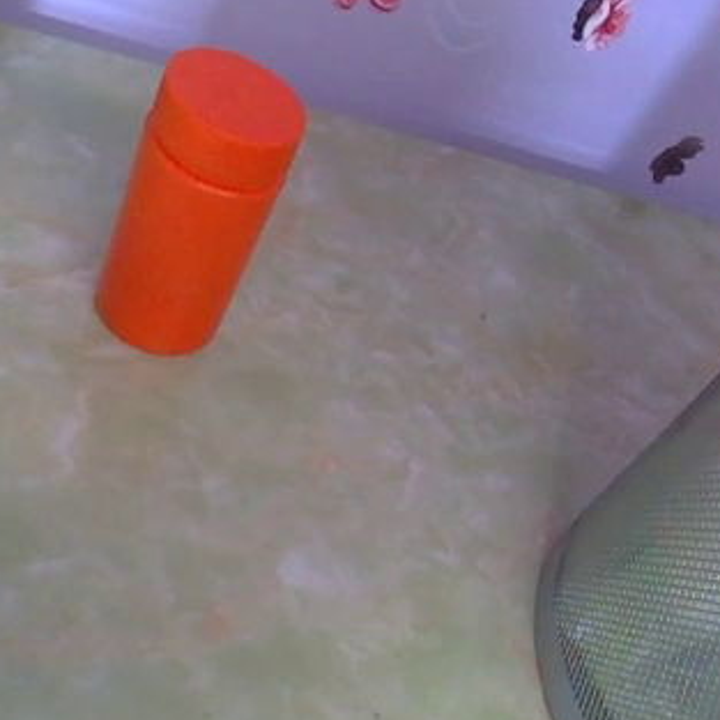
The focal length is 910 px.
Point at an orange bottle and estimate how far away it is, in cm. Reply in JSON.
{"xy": [224, 125], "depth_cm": 29.3}
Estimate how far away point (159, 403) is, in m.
0.360
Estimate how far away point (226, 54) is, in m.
0.315
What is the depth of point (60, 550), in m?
0.307
